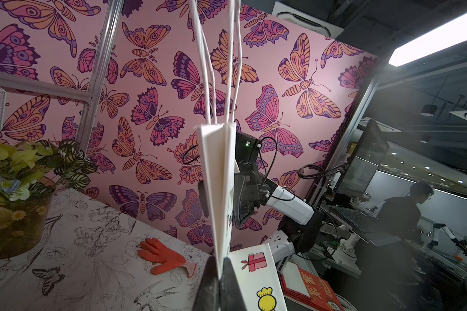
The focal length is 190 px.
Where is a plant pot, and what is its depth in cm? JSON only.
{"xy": [6, 224], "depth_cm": 46.2}
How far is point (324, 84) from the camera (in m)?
0.691
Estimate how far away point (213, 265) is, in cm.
8.5
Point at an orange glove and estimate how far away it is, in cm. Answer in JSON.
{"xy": [155, 252], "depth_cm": 67.7}
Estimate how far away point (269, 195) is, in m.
0.430
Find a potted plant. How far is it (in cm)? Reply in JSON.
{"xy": [6, 170], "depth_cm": 43.7}
